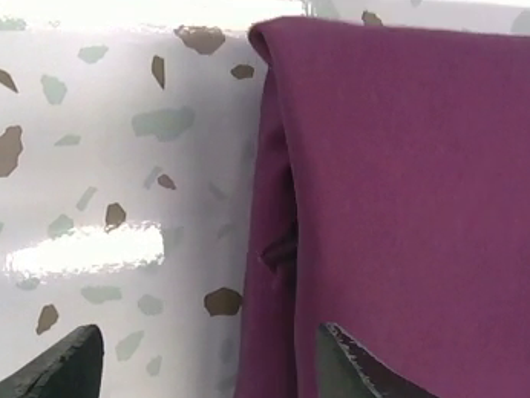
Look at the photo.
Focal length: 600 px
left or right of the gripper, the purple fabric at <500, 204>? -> right
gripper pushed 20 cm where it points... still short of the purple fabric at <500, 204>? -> no
